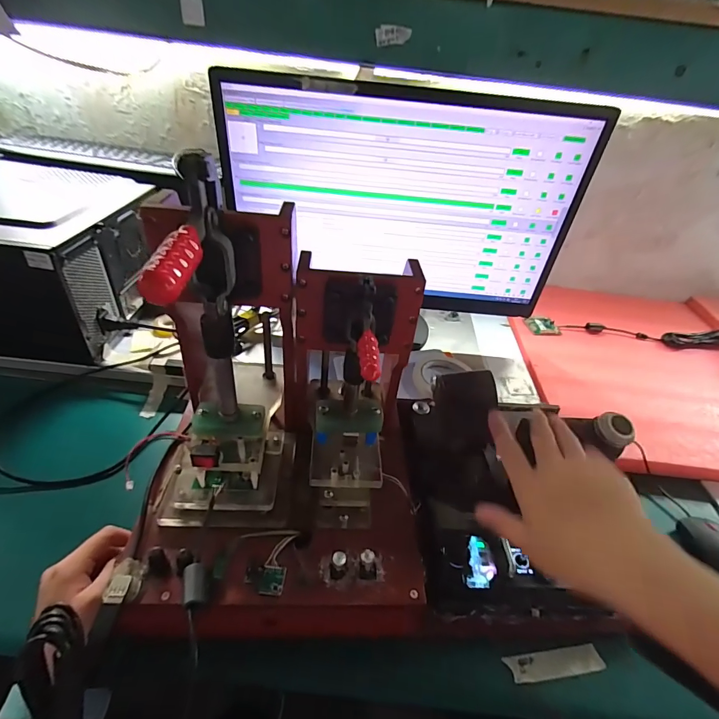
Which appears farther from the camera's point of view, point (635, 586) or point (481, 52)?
point (481, 52)

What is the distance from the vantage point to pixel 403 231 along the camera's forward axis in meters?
0.614

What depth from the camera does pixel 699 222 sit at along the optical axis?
772mm

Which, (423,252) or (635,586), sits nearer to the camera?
(635,586)

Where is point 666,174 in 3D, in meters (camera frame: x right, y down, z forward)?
(0.576, -0.348, 0.737)

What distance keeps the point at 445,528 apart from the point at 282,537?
158mm

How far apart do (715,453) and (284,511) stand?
578 mm

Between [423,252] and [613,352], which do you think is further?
[613,352]

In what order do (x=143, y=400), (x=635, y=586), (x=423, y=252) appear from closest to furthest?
(x=635, y=586) < (x=143, y=400) < (x=423, y=252)

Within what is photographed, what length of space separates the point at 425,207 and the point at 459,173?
0.214 feet

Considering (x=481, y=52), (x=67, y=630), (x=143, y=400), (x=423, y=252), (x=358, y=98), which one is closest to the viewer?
(x=67, y=630)

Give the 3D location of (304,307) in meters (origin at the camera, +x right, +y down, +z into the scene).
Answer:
(-0.047, -0.045, 0.334)

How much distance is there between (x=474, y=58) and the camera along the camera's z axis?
350mm

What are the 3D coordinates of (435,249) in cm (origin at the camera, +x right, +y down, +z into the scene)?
(11.9, -17.2, 61.6)

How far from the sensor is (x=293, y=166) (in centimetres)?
54.5

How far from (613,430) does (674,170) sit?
67.2 centimetres

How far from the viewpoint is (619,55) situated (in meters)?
0.339

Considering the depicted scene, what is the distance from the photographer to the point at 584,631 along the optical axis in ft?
1.233

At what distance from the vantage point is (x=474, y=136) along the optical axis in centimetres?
50.4

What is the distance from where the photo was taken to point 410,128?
1.643 ft

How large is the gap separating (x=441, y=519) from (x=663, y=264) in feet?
2.597

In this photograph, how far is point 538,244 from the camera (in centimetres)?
58.8

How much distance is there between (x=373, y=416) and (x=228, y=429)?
0.133 meters
